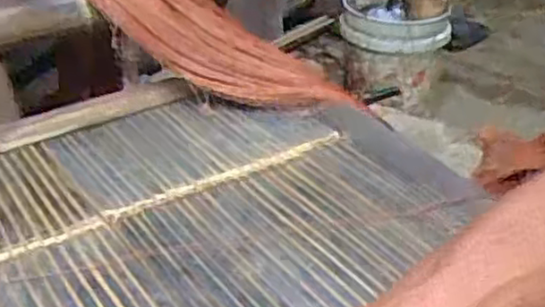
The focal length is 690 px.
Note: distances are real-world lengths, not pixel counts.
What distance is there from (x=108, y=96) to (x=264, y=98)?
0.625 ft

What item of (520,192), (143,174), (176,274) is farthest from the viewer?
(143,174)

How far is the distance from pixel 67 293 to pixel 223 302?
0.434ft

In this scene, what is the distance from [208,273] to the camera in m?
0.618

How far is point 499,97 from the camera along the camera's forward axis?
217.7cm

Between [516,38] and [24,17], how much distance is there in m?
2.337

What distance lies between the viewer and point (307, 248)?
64.4cm

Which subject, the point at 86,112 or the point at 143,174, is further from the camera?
the point at 86,112

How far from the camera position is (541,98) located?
2217 mm

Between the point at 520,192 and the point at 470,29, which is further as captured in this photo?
the point at 470,29

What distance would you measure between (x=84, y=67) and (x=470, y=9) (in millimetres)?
2213

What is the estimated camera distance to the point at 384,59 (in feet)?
5.812

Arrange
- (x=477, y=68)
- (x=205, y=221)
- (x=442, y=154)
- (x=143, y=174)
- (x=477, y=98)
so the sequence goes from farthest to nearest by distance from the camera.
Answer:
(x=477, y=68), (x=477, y=98), (x=442, y=154), (x=143, y=174), (x=205, y=221)

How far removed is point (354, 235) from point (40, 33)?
44.3 centimetres

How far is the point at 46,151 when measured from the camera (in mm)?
829

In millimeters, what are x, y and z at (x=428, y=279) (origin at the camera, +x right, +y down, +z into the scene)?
(76, 62, 334)

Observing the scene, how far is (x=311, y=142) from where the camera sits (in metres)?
0.801

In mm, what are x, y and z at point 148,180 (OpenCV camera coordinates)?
(-129, 28, 755)

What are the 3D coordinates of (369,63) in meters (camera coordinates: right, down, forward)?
(0.252, -0.234, 1.790)

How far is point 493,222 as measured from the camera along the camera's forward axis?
336 millimetres

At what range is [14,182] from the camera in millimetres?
778

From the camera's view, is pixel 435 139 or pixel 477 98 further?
pixel 477 98

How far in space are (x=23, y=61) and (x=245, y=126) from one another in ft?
0.868
